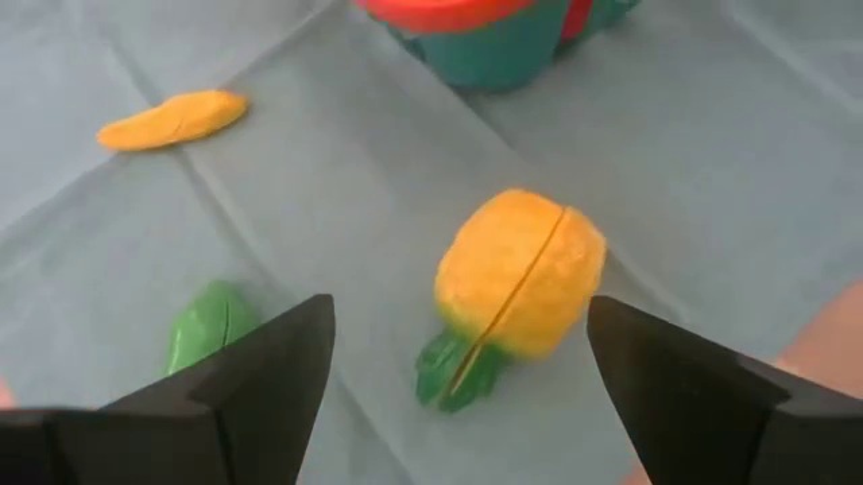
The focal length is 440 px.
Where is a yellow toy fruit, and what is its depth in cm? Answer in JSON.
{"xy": [522, 262], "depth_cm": 12.8}
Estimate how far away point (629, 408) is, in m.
0.09
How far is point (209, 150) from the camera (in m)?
0.21
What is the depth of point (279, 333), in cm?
7.8
